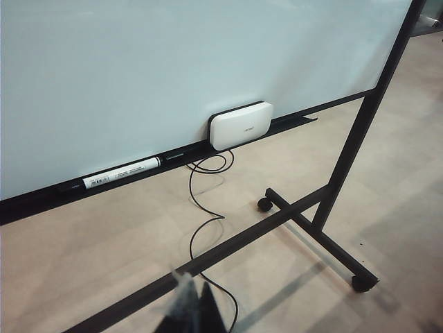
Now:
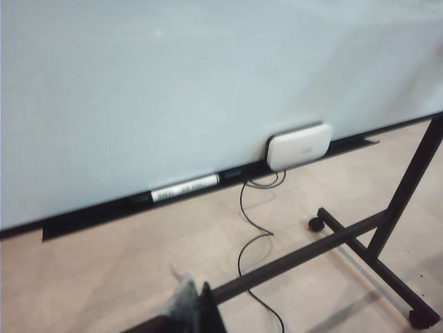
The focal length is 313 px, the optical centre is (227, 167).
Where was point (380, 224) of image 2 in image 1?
[322, 198]
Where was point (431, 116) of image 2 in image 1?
[364, 93]
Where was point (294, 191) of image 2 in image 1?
[242, 173]
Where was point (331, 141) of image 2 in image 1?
[272, 119]
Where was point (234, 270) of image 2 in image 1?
[187, 255]
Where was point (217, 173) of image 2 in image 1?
[157, 156]
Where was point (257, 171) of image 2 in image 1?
[201, 152]
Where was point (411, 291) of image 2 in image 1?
[352, 258]
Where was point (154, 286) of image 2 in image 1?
[102, 281]
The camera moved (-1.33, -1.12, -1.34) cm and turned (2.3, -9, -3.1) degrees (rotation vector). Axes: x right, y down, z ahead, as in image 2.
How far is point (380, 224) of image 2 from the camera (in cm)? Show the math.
Match in image 1: (322, 198)
Lens distortion: small
With the camera's turn undone = (322, 198) rotated by (-2.3, 9, 3.1) degrees = (377, 220)
Disparity in y = 220 − 224 = -4 px, too small to triangulate
Depth ≈ 102.4 cm
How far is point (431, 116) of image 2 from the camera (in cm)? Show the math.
Match in image 1: (364, 93)
Lens distortion: small
With the camera's turn undone = (364, 93) rotated by (-2.3, 9, 3.1) degrees = (430, 110)
Disparity in y = 110 − 116 = -6 px, too small to triangulate
Depth ≈ 75.0 cm
